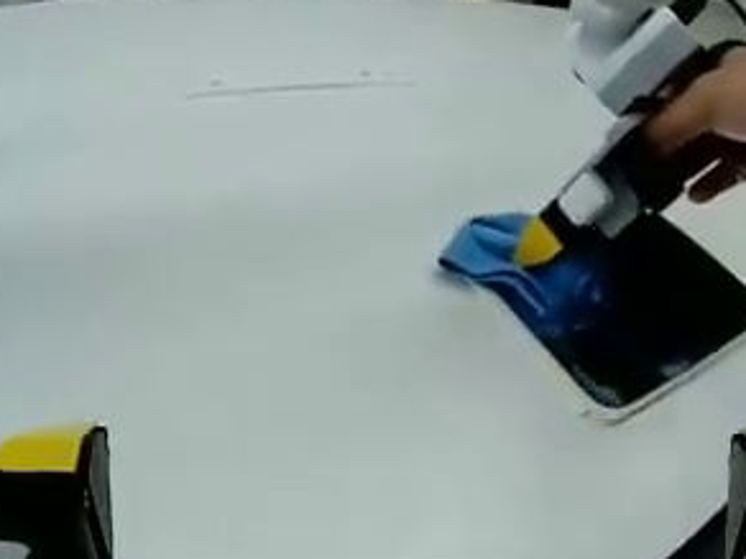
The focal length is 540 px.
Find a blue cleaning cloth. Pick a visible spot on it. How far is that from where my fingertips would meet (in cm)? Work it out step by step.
Where the fingertips would meet: pixel (401, 430), depth ≈ 12.4 cm
Blue cleaning cloth: pixel (553, 294), depth ≈ 35.3 cm
Ahead = object depth − fingertip depth = 35.3 − 12.4 = 22.9 cm
Right of the fingertips ≈ 9.7 cm
Down from the fingertips ≈ -0.2 cm
Distance = √(ahead² + right² + down²) = √(22.9² + 9.7² + (-0.2)²) = 24.9 cm
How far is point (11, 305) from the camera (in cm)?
28.8
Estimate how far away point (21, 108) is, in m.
0.54
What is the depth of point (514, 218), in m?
0.39
